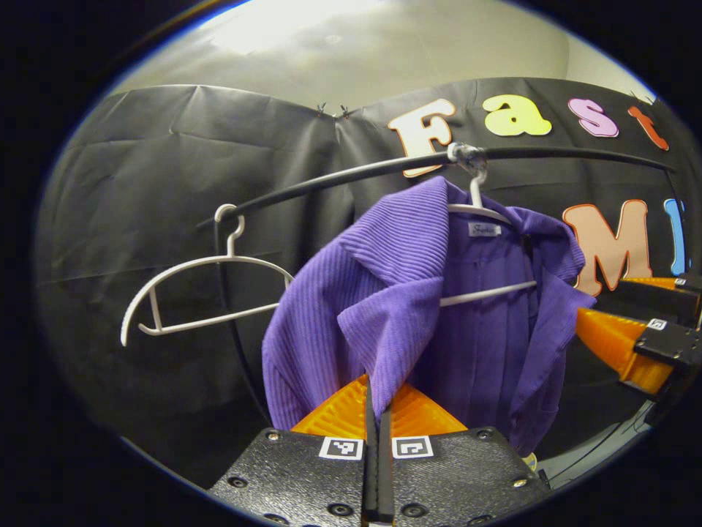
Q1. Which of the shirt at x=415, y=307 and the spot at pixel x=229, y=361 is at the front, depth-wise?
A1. the shirt at x=415, y=307

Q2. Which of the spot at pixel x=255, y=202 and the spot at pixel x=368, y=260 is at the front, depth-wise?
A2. the spot at pixel x=368, y=260

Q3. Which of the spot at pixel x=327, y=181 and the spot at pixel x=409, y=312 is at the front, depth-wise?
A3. the spot at pixel x=409, y=312

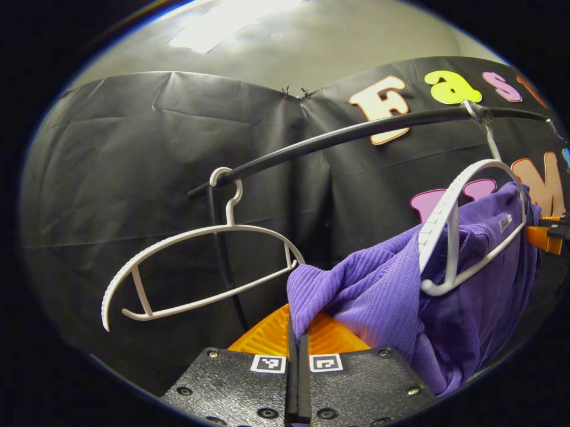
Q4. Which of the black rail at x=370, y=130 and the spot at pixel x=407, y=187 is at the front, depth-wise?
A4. the black rail at x=370, y=130

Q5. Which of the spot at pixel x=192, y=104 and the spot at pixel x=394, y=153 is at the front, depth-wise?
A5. the spot at pixel x=192, y=104

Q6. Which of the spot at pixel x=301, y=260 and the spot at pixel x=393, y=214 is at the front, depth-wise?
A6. the spot at pixel x=301, y=260

